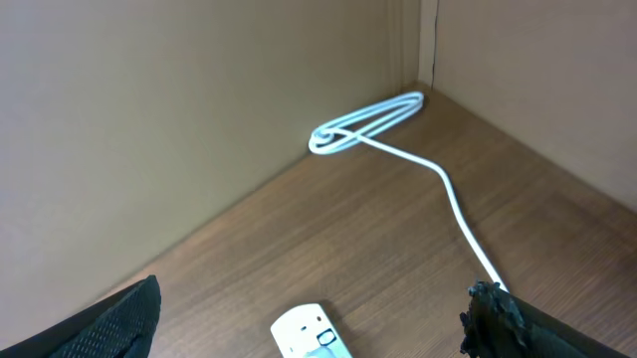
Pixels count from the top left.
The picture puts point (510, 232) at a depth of 40.8 cm.
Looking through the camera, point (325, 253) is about 45.3 cm away.
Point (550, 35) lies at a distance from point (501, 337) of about 39.3 cm.
